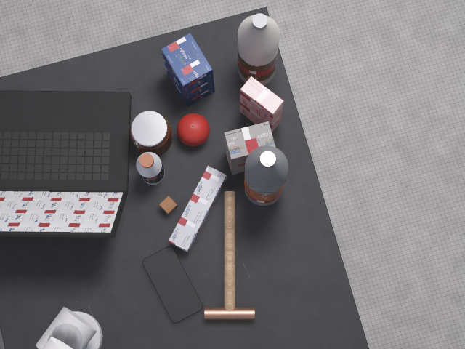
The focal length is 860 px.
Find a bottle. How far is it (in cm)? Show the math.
Position in the image: (258, 48)
Edges: (237, 49), (277, 49)
Apparent span = 277 - 237 = 40 px
True span ≈ 8.5 cm
Distance = focal length * true span / apparent span = 860 * 8.5 / 40 = 182.8 cm
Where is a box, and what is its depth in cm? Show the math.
Position in the image: (197, 209)
Edges: (178, 246), (218, 170)
Apparent span = sqrt((218 - 178)^2 + (246 - 170)^2) = 86 px
True span ≈ 19.2 cm
Distance = focal length * true span / apparent span = 860 * 19.2 / 86 = 192.0 cm
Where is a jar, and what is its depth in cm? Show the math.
Position in the image: (151, 132)
Edges: (133, 142), (168, 124)
Apparent span = sqrt((168 - 133)^2 + (142 - 124)^2) = 39 px
True span ≈ 8.6 cm
Distance = focal length * true span / apparent span = 860 * 8.6 / 39 = 189.6 cm
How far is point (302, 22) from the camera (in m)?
2.80
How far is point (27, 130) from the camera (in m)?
1.99
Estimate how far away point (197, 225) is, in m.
1.92
